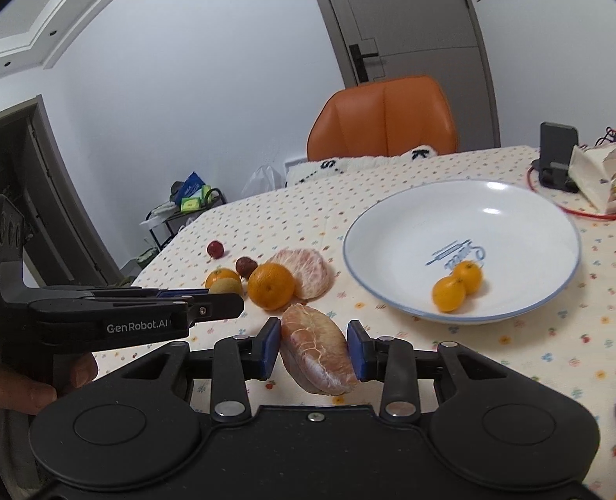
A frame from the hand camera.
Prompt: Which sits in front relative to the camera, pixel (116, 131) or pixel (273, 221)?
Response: Pixel (273, 221).

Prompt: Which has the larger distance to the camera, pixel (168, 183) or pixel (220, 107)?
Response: Pixel (168, 183).

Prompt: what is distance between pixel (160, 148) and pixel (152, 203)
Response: 0.49 m.

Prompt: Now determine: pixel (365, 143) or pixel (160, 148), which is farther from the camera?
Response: Pixel (160, 148).

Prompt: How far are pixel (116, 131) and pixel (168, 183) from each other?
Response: 0.66 m.

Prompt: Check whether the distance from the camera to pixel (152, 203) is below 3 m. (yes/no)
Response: Yes.

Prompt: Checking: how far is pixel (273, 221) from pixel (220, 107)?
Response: 1.59 m.

